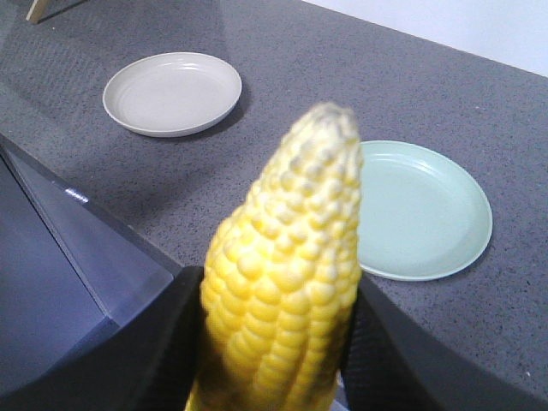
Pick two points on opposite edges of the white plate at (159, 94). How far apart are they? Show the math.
Actual span ≈ 19.8 cm
Opposite edges: (103, 94), (240, 94)
Span in the image = 240 - 103 = 137 px
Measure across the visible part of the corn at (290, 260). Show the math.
Actual span ≈ 3.7 cm
Opposite edges: (208, 251), (360, 269)
Span in the image = sqrt((360 - 208)^2 + (269 - 251)^2) = 153 px
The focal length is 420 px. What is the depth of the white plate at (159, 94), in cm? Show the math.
Depth = focal length * actual span / span in the image = 420 * 19.8 / 137 = 60.7 cm
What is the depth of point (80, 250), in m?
0.842
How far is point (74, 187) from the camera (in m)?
0.529
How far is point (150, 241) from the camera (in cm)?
46.9
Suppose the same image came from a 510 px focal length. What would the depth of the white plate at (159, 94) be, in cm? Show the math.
Depth = focal length * actual span / span in the image = 510 * 19.8 / 137 = 73.7 cm
